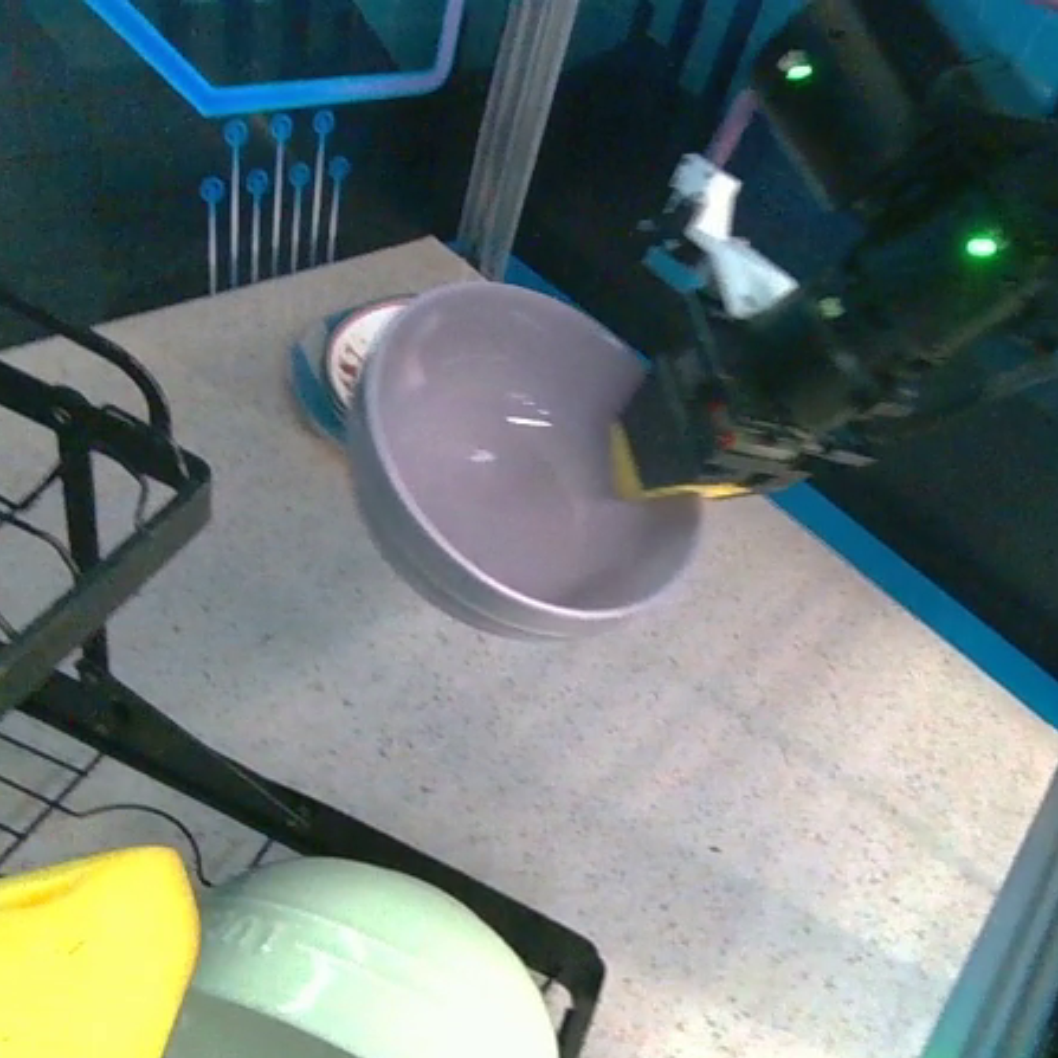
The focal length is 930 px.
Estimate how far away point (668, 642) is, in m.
0.627
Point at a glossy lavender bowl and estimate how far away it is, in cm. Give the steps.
Position in the image: (491, 391)
Opposite edges: (442, 289), (583, 636)
Span in pixels = √((583 − 442)² + (636 − 289)²) = 375 px
Physical span ≈ 15.1 cm
Distance = focal length × physical span ÷ span in pixels = 930 × 15.1 ÷ 375 = 37.4 cm
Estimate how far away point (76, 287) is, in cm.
61.2
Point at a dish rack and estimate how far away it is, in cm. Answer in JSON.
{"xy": [24, 758], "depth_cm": 43.9}
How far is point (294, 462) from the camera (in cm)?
62.0
